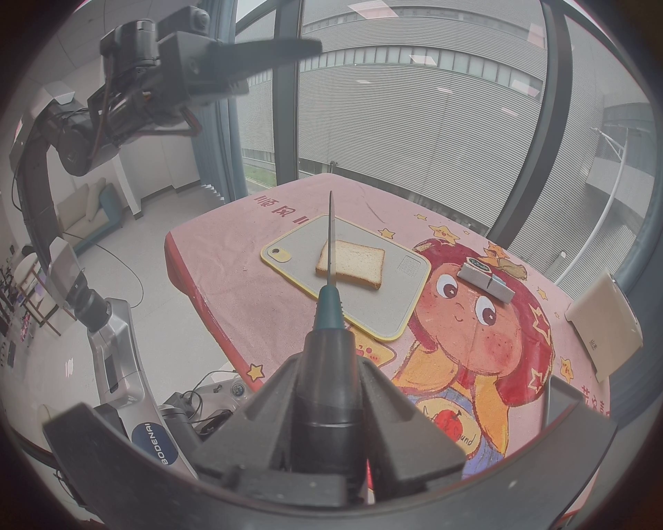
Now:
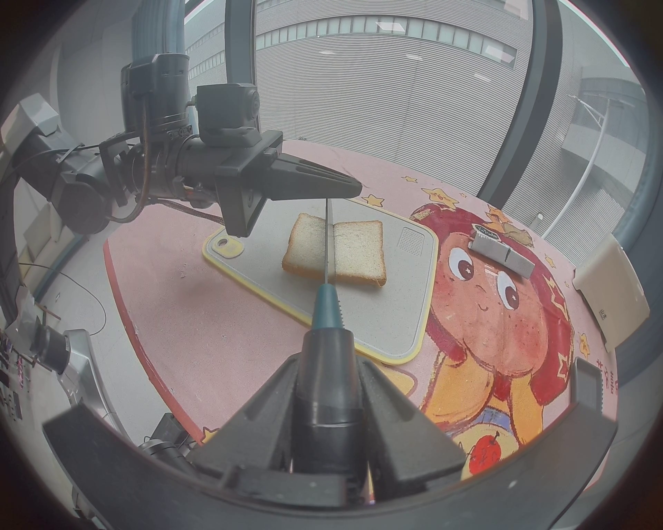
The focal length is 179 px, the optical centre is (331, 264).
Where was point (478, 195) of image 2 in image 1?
[491, 228]
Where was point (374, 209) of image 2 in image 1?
[385, 240]
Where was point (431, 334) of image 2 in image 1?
[411, 328]
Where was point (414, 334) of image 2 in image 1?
[399, 325]
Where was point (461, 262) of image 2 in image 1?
[447, 285]
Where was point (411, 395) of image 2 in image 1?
[390, 363]
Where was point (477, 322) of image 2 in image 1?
[450, 328]
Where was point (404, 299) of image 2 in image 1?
[395, 303]
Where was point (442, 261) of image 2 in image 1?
[431, 282]
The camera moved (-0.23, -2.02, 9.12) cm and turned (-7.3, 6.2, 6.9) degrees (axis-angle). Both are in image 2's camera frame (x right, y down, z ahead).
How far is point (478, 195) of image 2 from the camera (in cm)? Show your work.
Same point in image 1: (491, 228)
Lens distortion: too large to triangulate
Estimated depth ≈ 66.1 cm
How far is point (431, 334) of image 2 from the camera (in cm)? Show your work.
Same point in image 1: (411, 328)
Lens distortion: too large to triangulate
Estimated depth ≈ 14.5 cm
